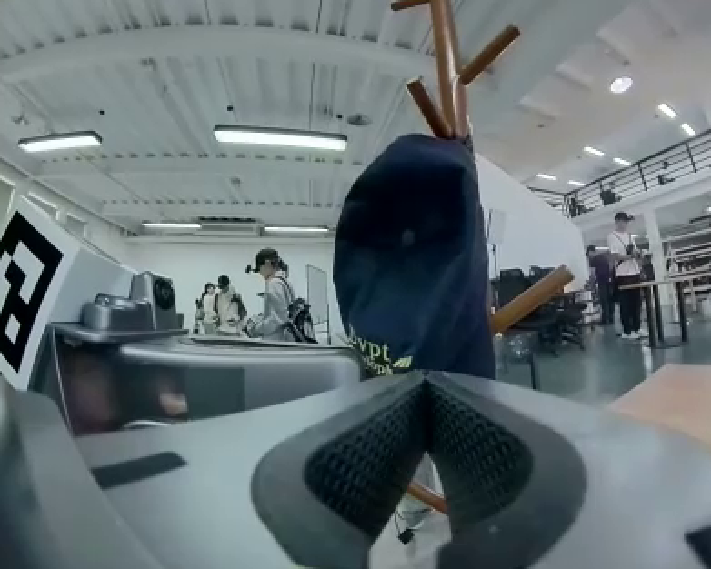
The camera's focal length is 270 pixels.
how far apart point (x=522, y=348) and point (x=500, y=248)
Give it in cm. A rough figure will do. Around 176 centimeters.
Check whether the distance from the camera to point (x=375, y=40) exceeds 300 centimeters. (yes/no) No.
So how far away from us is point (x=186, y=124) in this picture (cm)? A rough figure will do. Estimated at 237 centimeters.
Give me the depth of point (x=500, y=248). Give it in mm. Depth: 3028 millimeters.
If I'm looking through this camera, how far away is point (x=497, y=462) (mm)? The depth is 66 millimeters.
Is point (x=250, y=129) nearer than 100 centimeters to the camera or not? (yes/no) No.
